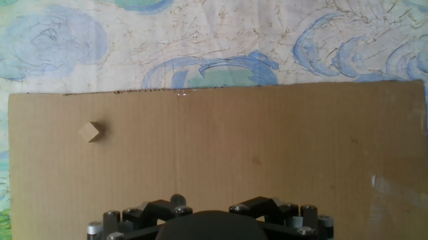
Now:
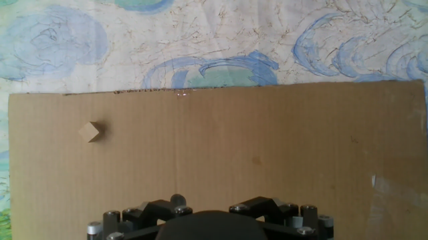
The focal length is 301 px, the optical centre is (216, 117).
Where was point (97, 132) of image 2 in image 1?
[97, 132]
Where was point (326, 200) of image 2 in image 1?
[325, 200]
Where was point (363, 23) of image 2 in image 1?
[363, 23]
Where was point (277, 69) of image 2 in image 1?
[277, 69]
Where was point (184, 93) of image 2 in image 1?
[184, 93]
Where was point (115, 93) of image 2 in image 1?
[115, 92]
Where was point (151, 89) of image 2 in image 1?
[151, 89]
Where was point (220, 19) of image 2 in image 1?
[220, 18]
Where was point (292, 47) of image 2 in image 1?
[292, 47]
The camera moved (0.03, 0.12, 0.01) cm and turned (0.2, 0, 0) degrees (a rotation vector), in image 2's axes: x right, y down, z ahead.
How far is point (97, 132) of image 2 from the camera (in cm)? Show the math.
Same point in image 1: (97, 132)
Lens distortion: small
Corrected for the turn = (97, 132) rotated by (-0.2, 0, 0) degrees = (97, 133)
Disparity in y = 133 - 132 = 1 px, too small to triangulate
Estimated depth ≈ 39.8 cm
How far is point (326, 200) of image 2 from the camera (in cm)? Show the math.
Same point in image 1: (325, 200)
Lens distortion: small
Corrected for the turn = (325, 200) rotated by (-0.2, 0, 0) degrees = (325, 201)
Disparity in x = 325 - 326 = -1 px, too small to triangulate
Estimated depth ≈ 41.3 cm
